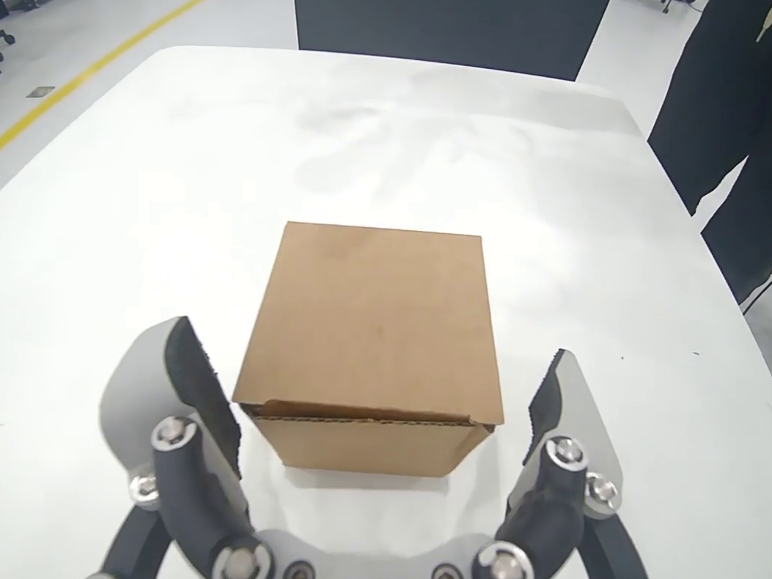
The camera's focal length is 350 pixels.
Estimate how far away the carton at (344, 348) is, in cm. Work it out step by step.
True span ≈ 8.2 cm
Edge pixels: (249, 341), (497, 360)
Span in pixels = sqrt((497 - 249)^2 + (360 - 341)^2) = 249 px
Depth = focal length * true span / span in pixels = 350 * 8.2 / 249 = 11.5 cm
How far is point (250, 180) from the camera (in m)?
0.294
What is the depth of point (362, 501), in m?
0.166
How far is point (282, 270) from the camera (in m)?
0.132
